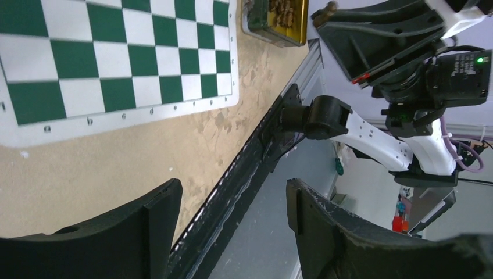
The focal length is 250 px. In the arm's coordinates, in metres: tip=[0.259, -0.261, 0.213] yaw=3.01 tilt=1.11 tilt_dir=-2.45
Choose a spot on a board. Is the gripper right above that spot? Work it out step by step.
Board: at (115, 64)
Going straight down, the gripper lands at: (88, 152)
Error right in the image ≈ 0.031 m
Error up in the image ≈ 0.096 m
Image right, in the arm's axes = (cos(yaw), sin(yaw)) = (cos(3.01), sin(3.01)) = (-0.991, 0.131)
Image up, in the arm's axes = (-sin(yaw), cos(yaw)) = (-0.131, -0.991)
Move = error right × image right + error up × image up = 0.031 × (-0.991, 0.131) + 0.096 × (-0.131, -0.991) = (-0.043, -0.091) m
New position = tip + move = (0.259, -0.261) + (-0.043, -0.091) = (0.216, -0.352) m
Distance to move = √((-0.043)² + (-0.091)²) = 0.101 m
Lined up (within 0.02 m)? 0.101 ≥ 0.02, so no
